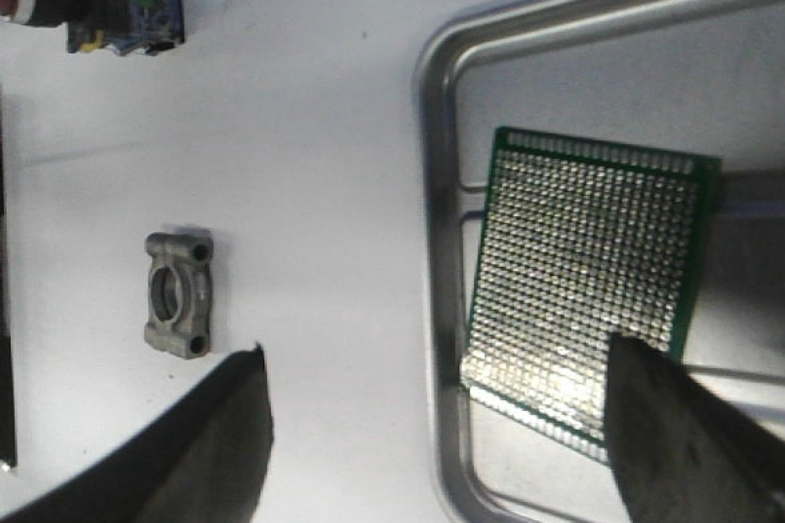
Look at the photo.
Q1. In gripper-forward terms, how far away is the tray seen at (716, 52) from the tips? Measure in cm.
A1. ~5.4 cm

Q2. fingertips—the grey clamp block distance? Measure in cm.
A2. ~20.0 cm

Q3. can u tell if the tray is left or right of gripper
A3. right

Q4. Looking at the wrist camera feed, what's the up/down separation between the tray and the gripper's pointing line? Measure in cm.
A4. up by 5.3 cm

